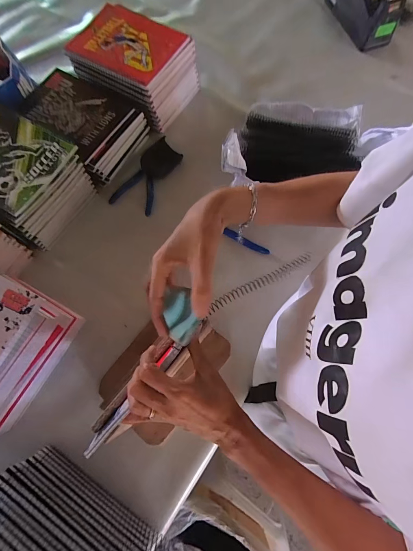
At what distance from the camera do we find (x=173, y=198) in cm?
58.0

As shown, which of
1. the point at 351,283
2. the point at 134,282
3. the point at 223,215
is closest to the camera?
the point at 351,283

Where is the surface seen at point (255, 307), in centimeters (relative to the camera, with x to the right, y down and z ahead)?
(8.8, 5.8, 50.9)

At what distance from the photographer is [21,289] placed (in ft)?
1.267

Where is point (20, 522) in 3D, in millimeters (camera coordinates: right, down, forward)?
(-195, 259, 298)

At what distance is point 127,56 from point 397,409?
647 millimetres

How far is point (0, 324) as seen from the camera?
0.371m

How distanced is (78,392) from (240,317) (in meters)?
0.291

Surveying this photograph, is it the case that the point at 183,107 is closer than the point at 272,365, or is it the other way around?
the point at 272,365

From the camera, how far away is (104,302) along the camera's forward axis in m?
0.504

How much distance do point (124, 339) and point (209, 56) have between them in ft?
2.112

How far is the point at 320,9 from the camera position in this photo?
67.6 centimetres

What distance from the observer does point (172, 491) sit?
41.4 cm

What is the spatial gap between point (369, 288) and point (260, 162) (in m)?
0.427

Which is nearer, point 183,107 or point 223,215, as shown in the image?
point 223,215

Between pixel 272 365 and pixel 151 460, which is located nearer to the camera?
pixel 272 365

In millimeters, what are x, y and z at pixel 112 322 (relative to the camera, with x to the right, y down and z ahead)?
(-164, 82, 495)

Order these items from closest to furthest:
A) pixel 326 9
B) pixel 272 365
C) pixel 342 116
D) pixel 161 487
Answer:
pixel 272 365, pixel 161 487, pixel 342 116, pixel 326 9

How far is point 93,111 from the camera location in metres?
0.528

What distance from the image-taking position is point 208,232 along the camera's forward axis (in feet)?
0.994

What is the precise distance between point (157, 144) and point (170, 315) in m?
0.385

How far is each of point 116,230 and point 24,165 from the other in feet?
0.562

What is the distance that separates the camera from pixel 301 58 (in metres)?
0.644
